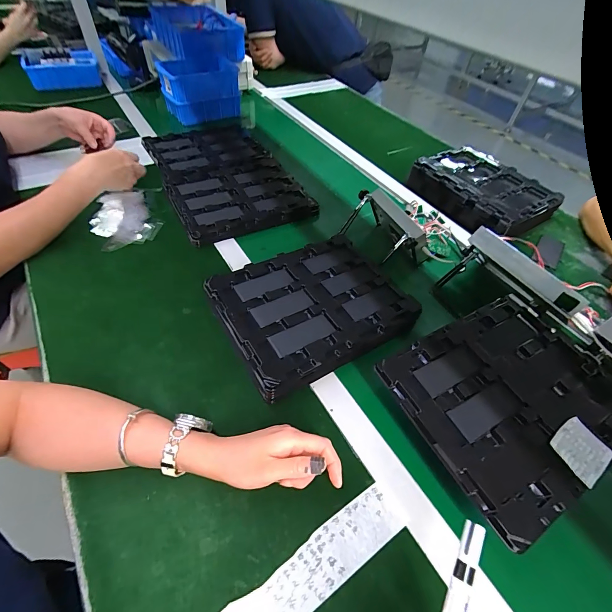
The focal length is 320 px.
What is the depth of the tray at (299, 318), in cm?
51.3
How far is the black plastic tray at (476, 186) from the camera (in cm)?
77.3
